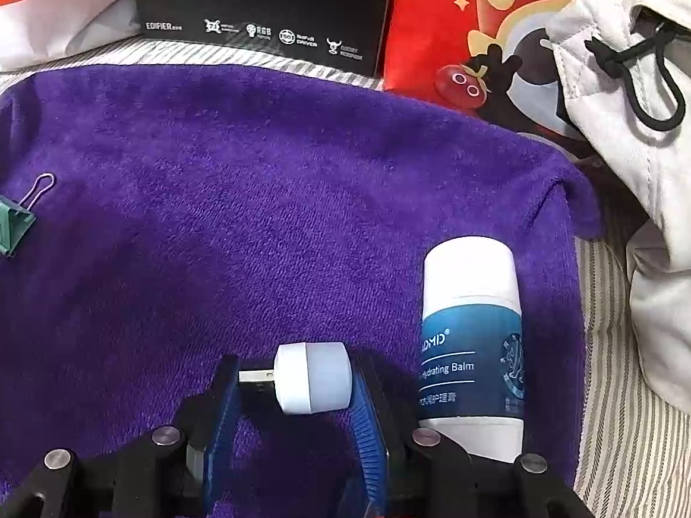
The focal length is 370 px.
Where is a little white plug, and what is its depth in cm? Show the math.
Position in the image: (310, 375)
Endpoints: (295, 343), (296, 413)
Apparent span = sqrt((296 - 295)**2 + (413 - 343)**2) = 70 px
Real span ~ 2.1 cm
Distance = focal length * real span / apparent span = 370 * 2.1 / 70 = 11.1 cm
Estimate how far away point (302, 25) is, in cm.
20.6
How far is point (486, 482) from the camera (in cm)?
6.5
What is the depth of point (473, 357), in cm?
9.4
